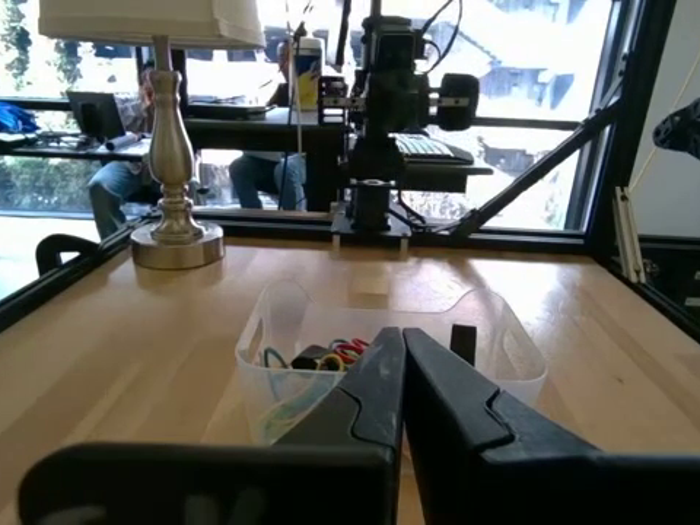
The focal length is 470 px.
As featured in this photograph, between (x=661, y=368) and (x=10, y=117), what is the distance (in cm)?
222.9

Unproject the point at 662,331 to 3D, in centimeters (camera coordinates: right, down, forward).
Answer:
(34.3, 7.6, 51.8)

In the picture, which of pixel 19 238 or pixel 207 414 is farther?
pixel 19 238

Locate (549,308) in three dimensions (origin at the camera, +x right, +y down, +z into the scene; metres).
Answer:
(0.235, 0.054, 0.560)

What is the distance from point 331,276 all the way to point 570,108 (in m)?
2.325

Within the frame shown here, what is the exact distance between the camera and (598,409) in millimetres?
384

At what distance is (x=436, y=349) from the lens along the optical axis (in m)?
0.093

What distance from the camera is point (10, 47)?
8.315ft

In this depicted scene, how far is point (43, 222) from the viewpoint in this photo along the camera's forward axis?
302.1 centimetres

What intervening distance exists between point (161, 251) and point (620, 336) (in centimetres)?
54.7

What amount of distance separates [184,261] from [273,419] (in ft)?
1.244

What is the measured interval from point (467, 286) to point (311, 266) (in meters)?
0.209

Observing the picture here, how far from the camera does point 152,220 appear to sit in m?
0.688

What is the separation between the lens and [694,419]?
376mm

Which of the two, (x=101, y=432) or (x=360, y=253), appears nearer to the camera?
(x=101, y=432)

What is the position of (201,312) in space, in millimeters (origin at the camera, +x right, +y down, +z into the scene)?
(-159, 54, 505)

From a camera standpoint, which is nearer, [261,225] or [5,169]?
[261,225]

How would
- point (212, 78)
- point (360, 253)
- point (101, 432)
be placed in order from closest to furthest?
point (101, 432) → point (360, 253) → point (212, 78)

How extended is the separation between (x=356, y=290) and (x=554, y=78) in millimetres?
2311

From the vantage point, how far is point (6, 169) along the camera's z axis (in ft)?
9.428

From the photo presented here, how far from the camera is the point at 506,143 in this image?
8.115ft

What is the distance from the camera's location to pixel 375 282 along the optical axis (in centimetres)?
60.5

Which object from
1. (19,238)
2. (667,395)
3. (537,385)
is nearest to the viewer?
(537,385)
